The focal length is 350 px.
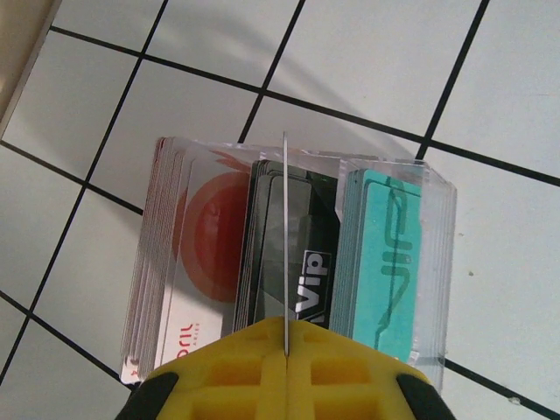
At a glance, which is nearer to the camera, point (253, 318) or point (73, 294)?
point (253, 318)

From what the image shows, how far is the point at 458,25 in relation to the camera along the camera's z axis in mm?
184

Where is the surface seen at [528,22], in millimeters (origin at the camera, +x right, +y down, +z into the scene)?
(127, -96, 174)

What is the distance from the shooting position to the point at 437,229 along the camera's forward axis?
17.4 centimetres

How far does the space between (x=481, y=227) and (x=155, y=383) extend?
0.16 metres

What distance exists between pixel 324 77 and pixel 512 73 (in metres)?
0.10

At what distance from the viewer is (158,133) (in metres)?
0.23

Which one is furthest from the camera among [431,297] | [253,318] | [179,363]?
[431,297]

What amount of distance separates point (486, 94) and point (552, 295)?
0.335 ft

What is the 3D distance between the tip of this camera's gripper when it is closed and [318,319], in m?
0.05

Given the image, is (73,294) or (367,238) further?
(73,294)

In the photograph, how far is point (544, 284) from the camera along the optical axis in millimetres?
157

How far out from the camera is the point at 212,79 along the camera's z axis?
0.736 ft

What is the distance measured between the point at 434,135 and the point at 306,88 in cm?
7.7

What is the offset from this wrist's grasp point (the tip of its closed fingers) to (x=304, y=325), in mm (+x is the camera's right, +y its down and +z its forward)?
(5, -6, -7)

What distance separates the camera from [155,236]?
0.416 feet

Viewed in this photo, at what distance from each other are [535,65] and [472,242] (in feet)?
0.31

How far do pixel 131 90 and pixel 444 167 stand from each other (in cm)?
20.9

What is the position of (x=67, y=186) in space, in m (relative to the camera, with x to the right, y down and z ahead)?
(-0.152, -0.018, 0.247)

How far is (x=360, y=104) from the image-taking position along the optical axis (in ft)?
0.64

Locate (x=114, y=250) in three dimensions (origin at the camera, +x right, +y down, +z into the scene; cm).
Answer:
(-10.9, 2.6, 22.8)

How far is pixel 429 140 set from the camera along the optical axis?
0.592 feet

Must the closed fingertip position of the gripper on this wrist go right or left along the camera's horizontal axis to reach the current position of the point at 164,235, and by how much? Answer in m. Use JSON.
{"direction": "left", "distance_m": 0.042}

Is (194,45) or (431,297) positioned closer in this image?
(431,297)

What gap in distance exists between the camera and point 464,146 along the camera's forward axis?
175mm

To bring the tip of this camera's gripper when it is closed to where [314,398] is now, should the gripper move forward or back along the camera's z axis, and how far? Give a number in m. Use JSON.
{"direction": "back", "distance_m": 0.037}

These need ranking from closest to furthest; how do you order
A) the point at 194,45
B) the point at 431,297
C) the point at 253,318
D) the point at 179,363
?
the point at 179,363 → the point at 253,318 → the point at 431,297 → the point at 194,45
